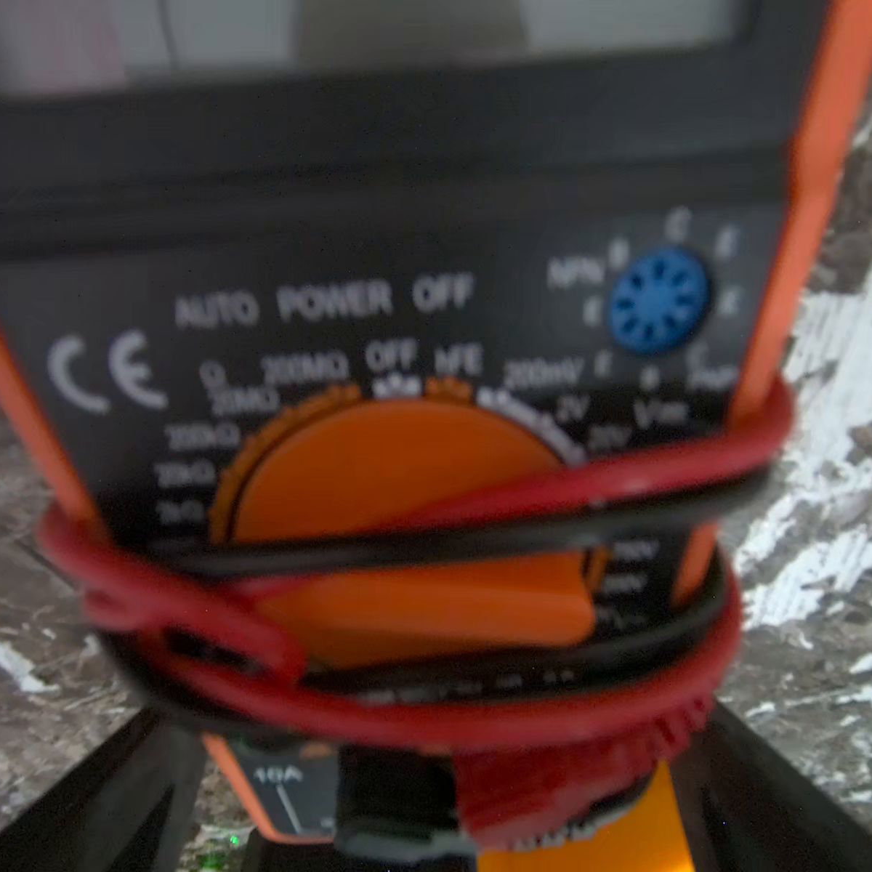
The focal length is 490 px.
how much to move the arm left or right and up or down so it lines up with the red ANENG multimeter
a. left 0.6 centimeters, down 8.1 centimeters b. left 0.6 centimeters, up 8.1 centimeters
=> b. left 0.6 centimeters, up 8.1 centimeters
